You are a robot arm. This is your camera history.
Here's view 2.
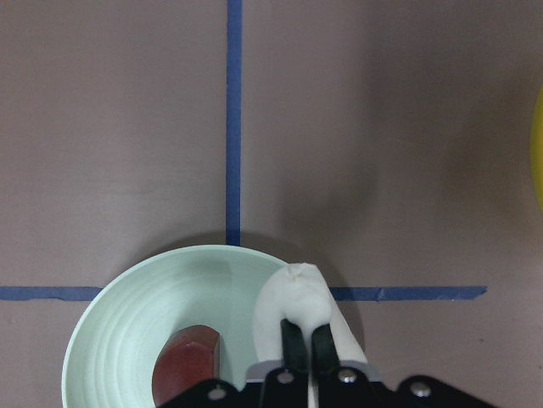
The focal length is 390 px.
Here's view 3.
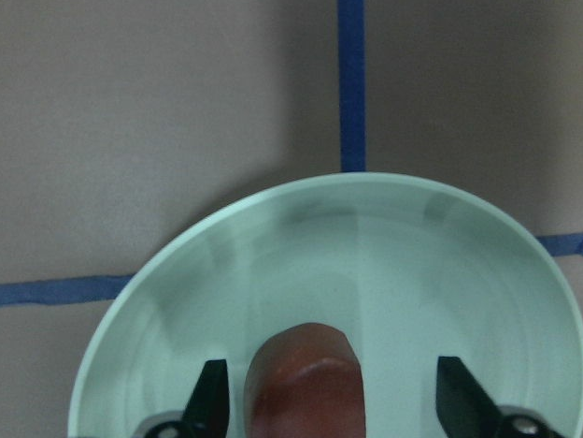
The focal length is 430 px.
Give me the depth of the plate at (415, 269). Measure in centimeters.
17.4

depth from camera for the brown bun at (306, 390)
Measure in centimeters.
13.9

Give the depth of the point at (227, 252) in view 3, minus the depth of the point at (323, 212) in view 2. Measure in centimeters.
-12.0

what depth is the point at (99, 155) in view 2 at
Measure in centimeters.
26.7

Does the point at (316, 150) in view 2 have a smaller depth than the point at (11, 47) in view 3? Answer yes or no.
no

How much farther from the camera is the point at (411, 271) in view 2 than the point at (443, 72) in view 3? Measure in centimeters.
11.9

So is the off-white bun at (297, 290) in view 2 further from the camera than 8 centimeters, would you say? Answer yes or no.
yes

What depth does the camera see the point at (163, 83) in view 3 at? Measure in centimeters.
15.2

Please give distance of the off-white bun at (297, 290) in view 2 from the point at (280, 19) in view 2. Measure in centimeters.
18.5

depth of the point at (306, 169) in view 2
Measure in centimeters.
27.4

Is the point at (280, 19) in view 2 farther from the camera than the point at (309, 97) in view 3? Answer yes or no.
yes

